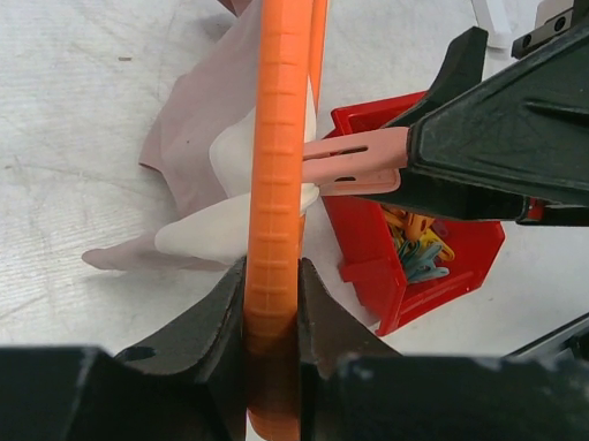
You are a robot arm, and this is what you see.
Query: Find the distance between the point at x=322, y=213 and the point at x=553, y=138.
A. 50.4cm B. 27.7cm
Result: B.
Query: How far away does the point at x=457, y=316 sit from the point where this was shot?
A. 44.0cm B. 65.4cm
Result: A.
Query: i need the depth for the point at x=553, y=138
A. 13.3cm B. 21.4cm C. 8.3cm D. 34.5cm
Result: A.
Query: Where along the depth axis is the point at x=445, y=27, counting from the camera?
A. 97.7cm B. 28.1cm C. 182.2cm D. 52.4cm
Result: D.
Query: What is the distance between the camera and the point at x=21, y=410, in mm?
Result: 31mm
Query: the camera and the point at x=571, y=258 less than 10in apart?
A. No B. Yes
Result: A.
